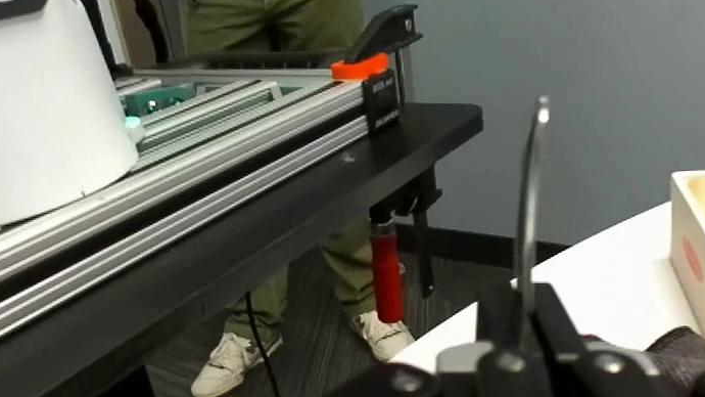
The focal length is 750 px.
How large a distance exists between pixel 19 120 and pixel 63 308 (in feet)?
0.28

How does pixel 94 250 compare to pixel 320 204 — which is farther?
pixel 320 204

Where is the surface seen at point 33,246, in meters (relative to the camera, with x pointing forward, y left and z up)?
(0.328, 0.138, -0.021)

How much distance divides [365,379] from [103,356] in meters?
0.21

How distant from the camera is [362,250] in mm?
1854

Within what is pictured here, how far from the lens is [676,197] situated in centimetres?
46.1

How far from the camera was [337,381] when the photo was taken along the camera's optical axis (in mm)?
1744

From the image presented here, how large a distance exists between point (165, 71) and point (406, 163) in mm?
308

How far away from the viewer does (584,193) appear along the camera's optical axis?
190.4 cm

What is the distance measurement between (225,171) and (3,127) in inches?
4.63

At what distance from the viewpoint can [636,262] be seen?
1.635 ft

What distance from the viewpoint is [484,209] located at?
83.39 inches

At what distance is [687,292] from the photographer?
442mm

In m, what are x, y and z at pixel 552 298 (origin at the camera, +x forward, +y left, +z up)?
(0.157, -0.042, -0.021)

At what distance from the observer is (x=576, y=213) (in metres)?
1.94

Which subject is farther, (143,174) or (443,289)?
(443,289)

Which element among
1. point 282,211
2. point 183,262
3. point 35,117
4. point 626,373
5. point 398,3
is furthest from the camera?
point 398,3

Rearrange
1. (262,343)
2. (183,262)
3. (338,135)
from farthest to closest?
(262,343) → (338,135) → (183,262)

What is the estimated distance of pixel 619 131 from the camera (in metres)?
1.79

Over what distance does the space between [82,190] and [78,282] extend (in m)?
0.04

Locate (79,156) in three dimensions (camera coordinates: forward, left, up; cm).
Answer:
(36.3, 13.0, 2.0)

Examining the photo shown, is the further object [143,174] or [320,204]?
[320,204]

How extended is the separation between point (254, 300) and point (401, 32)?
1.33 meters
